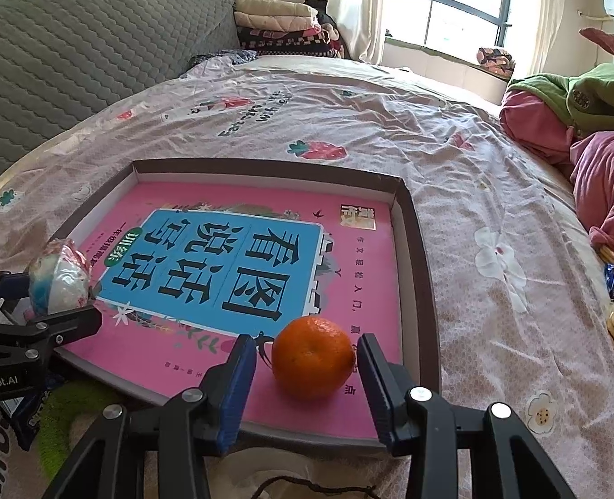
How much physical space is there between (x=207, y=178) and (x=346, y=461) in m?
0.28

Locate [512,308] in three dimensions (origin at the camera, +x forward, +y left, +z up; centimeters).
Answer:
(17.1, -16.0, -4.3)

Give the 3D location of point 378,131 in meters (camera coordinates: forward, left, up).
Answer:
(0.417, -0.116, 0.194)

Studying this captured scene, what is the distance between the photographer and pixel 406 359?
0.14 meters

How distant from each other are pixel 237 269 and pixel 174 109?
45.5cm

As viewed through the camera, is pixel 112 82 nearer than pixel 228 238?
No

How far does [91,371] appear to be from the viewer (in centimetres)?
10.2

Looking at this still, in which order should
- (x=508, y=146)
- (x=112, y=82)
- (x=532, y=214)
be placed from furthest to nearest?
(x=112, y=82) → (x=508, y=146) → (x=532, y=214)

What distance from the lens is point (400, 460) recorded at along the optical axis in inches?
4.14

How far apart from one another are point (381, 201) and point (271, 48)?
1724 millimetres

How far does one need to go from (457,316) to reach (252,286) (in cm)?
14.4

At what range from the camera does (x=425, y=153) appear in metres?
0.36

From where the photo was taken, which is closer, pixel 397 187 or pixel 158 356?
pixel 158 356

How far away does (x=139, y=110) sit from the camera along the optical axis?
479 millimetres

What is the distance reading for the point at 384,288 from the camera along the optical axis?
18.3cm

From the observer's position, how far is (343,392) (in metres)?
0.13

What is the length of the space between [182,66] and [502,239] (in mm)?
1306

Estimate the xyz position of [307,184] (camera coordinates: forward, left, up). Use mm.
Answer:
(265, 0, 63)

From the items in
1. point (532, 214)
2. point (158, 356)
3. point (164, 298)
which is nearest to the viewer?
point (158, 356)

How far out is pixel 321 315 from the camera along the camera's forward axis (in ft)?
0.55

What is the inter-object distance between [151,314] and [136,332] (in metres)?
0.02

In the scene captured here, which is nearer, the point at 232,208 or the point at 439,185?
the point at 232,208

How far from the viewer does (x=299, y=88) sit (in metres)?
0.57
